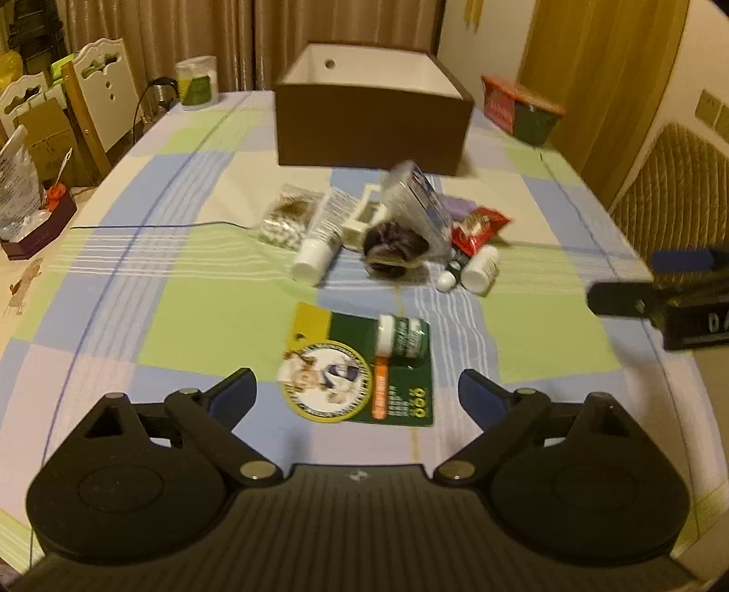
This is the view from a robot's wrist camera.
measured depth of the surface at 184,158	42.1 cm
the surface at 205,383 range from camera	22.1 cm
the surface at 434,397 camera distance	23.1 cm
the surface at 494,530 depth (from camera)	4.2 cm
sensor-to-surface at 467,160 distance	47.0 cm
